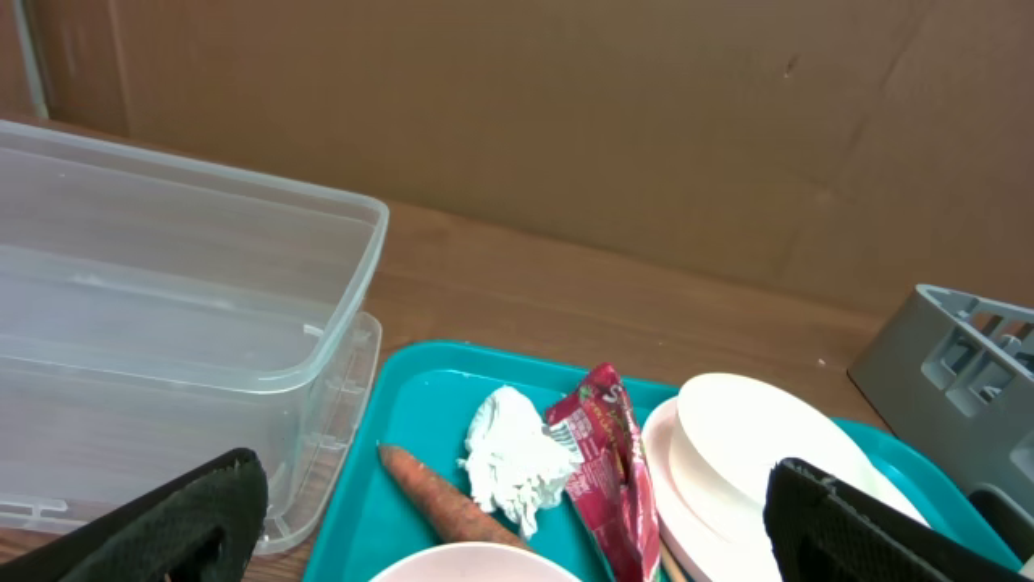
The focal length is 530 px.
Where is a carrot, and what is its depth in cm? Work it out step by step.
Pixel: (445, 497)
Edges: (432, 527), (459, 493)
Size in pixels = √((459 - 432)² + (527 - 493)²) = 43 px
True size ≈ 2.0 cm
Distance from the camera = focal length × true size / size in pixels = 530 × 2.0 / 43 = 24.7 cm
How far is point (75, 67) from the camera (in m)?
0.576
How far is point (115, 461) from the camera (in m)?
0.227
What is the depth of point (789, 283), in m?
0.639
